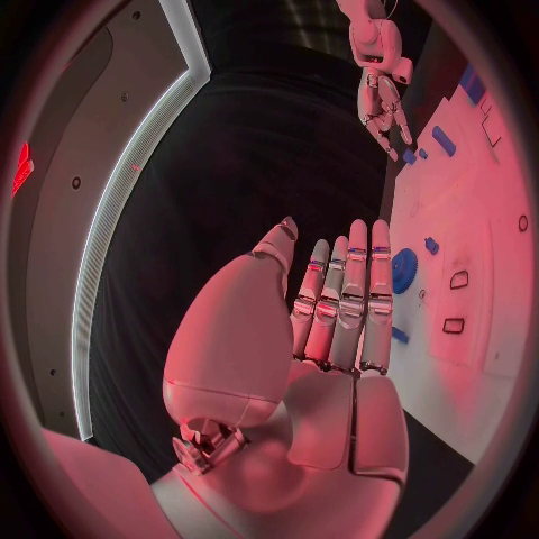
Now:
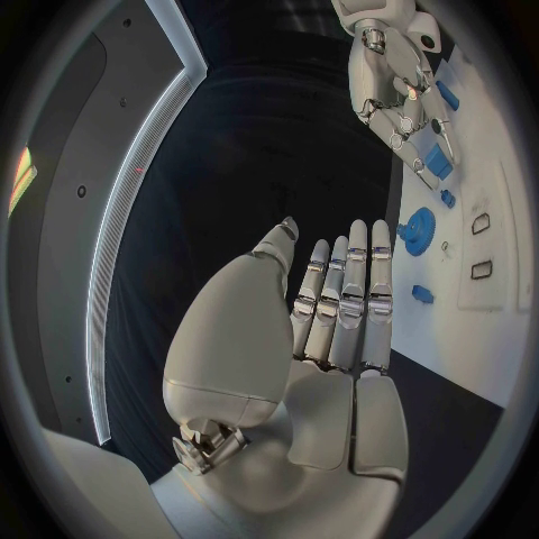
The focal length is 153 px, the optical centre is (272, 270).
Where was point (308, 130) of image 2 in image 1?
[304, 147]
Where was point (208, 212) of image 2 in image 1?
[201, 219]
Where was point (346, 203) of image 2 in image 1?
[336, 223]
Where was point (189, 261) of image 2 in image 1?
[180, 265]
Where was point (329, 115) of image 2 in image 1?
[326, 133]
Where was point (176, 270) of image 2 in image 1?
[167, 273]
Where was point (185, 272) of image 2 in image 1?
[176, 276]
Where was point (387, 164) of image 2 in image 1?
[379, 187]
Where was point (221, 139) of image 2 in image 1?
[219, 146]
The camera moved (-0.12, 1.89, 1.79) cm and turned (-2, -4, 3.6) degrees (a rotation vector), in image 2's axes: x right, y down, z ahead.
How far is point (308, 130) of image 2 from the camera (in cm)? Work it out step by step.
Same point in image 1: (304, 147)
Lens distortion: too large to triangulate
Estimated depth ≈ 61.6 cm
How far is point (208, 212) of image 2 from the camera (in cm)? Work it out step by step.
Same point in image 1: (201, 219)
Lens distortion: too large to triangulate
Estimated depth ≈ 65.5 cm
